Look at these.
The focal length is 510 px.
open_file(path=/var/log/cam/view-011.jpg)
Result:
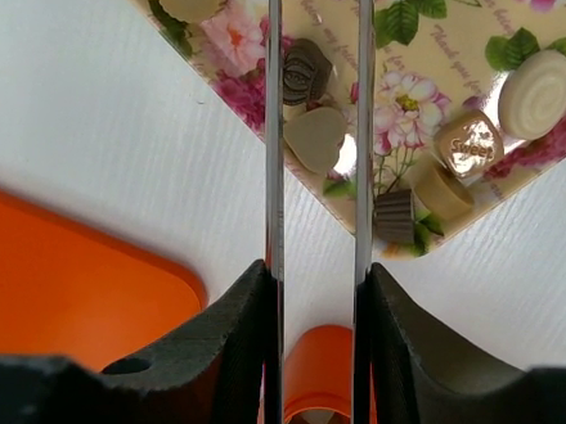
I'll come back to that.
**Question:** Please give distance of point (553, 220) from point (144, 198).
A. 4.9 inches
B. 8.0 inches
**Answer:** B. 8.0 inches

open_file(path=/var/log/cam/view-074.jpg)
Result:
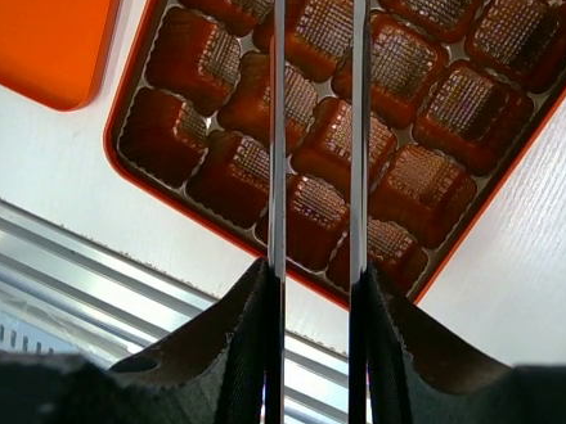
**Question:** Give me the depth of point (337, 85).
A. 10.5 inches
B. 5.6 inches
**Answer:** A. 10.5 inches

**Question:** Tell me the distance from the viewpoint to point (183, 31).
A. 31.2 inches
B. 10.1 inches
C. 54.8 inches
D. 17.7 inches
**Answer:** B. 10.1 inches

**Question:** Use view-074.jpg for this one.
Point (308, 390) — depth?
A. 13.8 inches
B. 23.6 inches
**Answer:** A. 13.8 inches

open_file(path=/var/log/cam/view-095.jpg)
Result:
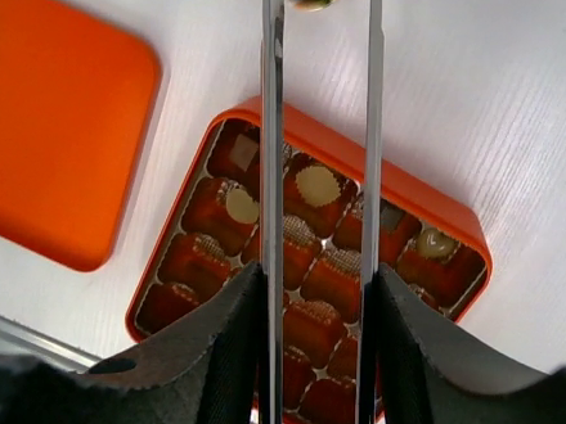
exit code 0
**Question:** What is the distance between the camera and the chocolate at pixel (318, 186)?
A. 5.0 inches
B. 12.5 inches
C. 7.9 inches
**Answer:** B. 12.5 inches

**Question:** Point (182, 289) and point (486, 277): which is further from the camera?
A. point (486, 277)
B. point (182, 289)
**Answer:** B. point (182, 289)

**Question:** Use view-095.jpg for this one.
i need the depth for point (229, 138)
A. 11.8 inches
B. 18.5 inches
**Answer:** A. 11.8 inches

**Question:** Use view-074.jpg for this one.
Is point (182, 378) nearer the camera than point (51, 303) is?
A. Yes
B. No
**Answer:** A. Yes

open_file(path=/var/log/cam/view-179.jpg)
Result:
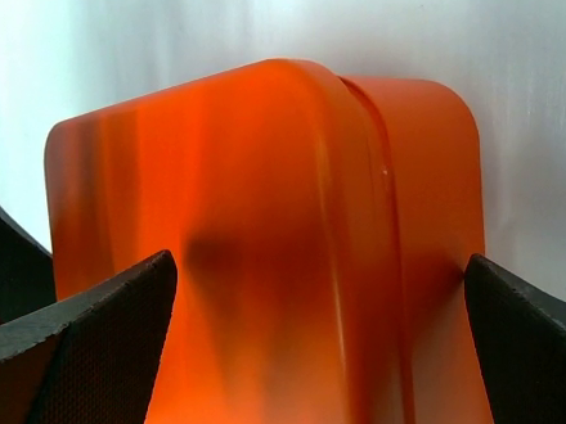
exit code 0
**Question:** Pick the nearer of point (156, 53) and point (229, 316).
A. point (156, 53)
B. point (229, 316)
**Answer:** B. point (229, 316)

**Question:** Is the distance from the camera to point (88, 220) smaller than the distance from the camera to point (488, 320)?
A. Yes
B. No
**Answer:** B. No

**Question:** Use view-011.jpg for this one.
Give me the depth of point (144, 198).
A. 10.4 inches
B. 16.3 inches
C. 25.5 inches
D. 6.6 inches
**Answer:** A. 10.4 inches

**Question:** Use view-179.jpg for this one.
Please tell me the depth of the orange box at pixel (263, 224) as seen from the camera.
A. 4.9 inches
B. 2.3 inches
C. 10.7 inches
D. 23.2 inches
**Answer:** A. 4.9 inches

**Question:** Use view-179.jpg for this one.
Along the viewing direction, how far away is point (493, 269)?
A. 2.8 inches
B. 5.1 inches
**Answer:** B. 5.1 inches

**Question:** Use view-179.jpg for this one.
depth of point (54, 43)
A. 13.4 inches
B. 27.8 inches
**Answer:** A. 13.4 inches

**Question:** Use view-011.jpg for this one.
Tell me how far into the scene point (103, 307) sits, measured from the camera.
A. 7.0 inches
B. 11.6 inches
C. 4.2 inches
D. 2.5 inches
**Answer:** B. 11.6 inches

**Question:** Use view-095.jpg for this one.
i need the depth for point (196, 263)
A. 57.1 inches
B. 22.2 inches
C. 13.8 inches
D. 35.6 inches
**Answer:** C. 13.8 inches

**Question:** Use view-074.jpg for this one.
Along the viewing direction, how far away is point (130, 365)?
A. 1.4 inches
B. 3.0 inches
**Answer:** B. 3.0 inches

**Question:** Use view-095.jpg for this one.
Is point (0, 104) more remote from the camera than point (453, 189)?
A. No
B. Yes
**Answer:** B. Yes

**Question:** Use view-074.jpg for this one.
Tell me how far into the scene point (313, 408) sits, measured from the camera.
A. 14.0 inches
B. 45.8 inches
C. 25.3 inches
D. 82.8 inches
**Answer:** A. 14.0 inches

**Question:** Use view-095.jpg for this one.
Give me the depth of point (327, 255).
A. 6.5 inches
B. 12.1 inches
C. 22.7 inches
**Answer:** B. 12.1 inches

